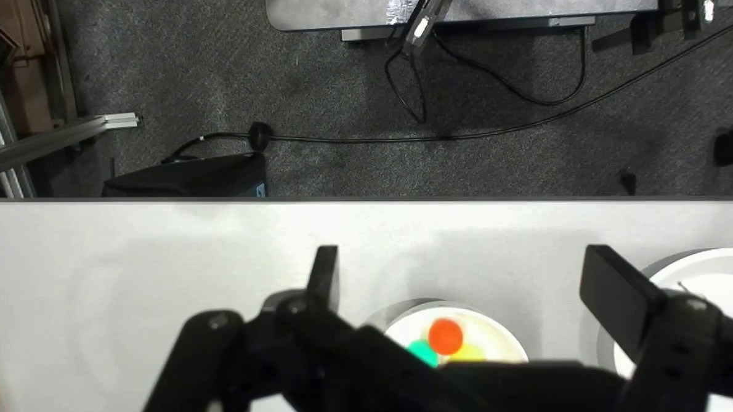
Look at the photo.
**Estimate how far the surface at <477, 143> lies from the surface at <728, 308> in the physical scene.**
31.4 in

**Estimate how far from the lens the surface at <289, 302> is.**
4.6 in

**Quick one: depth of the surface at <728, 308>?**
20.0 in

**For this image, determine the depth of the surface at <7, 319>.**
24.1 in

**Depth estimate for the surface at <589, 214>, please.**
19.8 in

